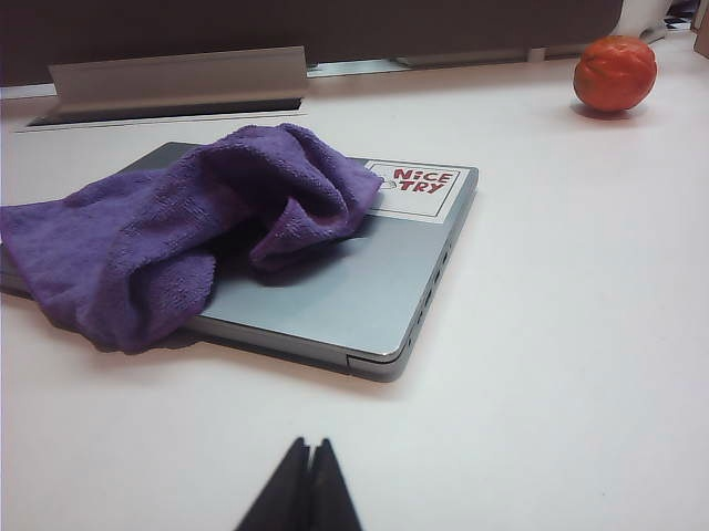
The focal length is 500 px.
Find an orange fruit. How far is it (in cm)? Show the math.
Pixel: (616, 69)
Edges: (615, 35), (615, 110)
Size in the image = 110 − 35 = 75 px
Real size ≈ 7.4 cm
Depth = focal length × real size ÷ size in the image = 500 × 7.4 ÷ 75 = 49.3 cm
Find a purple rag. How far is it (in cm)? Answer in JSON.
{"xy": [112, 259], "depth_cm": 27.5}
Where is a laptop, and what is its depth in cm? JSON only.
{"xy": [346, 310], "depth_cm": 28.8}
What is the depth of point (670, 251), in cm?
34.0
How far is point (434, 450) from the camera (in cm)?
23.3
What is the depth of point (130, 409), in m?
0.27
